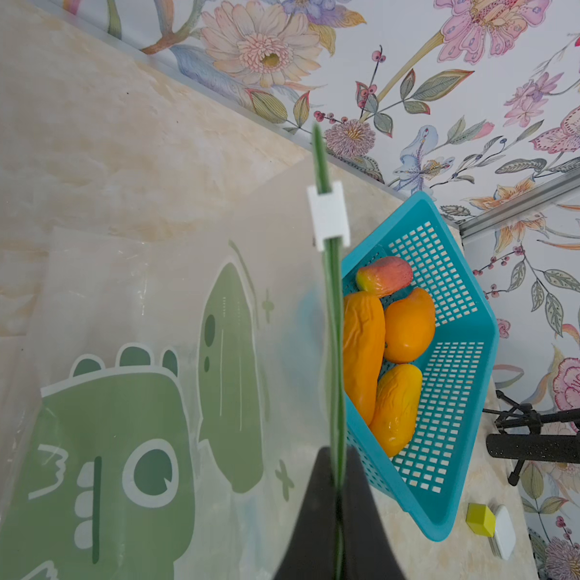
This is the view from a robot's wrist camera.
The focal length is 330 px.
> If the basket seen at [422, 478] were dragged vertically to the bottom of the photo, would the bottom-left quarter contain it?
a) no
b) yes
a
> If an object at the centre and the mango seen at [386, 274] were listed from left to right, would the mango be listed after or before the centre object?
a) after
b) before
a
